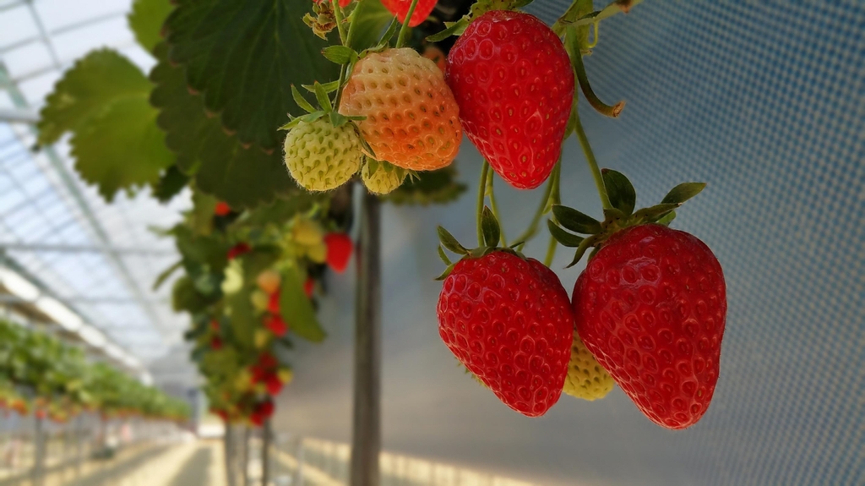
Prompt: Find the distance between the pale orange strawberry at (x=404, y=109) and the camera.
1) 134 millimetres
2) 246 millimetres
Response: 2) 246 millimetres

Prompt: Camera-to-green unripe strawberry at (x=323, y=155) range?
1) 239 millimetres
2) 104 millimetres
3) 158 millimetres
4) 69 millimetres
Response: 1) 239 millimetres

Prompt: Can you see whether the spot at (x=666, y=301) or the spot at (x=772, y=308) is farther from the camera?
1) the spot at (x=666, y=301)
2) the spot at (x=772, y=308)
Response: 2) the spot at (x=772, y=308)

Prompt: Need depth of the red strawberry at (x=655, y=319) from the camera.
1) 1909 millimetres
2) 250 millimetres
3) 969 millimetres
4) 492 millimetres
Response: 2) 250 millimetres

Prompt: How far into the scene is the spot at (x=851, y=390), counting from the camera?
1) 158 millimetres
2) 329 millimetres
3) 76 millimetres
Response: 2) 329 millimetres

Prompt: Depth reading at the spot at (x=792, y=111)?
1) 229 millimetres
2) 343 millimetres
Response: 2) 343 millimetres

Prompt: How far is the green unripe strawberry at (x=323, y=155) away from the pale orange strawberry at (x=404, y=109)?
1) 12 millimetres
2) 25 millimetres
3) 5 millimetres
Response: 2) 25 millimetres

